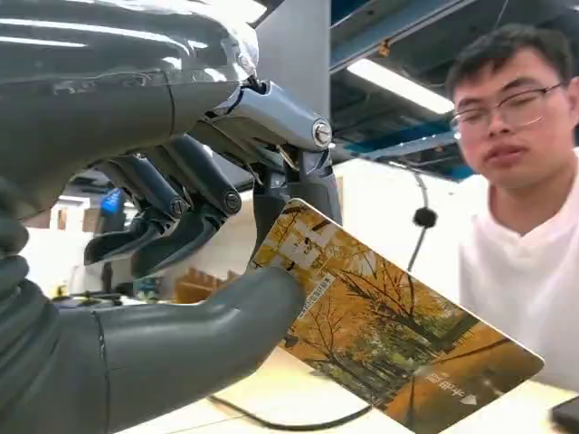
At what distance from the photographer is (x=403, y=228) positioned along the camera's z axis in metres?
0.463

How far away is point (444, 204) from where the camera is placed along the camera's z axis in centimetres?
51.3

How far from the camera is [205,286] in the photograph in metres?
0.911

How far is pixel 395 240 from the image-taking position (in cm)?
45.5

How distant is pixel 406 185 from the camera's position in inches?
18.46

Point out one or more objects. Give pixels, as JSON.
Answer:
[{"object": "person", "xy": [542, 227]}, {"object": "card", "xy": [387, 335]}]

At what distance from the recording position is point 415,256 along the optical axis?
18.44 inches
